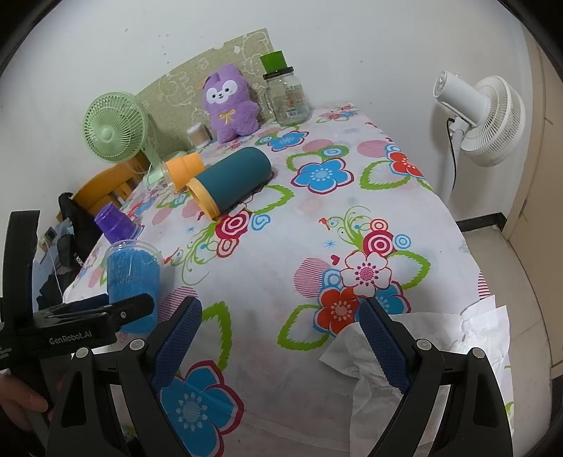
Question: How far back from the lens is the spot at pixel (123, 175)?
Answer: 67.8cm.

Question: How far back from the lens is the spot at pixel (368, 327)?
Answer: 9.7cm.

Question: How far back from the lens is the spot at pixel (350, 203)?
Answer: 21.9cm.

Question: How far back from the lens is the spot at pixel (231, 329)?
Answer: 16.5cm.

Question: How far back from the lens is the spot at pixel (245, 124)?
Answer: 49.8cm.

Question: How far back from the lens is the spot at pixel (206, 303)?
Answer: 19.2cm.

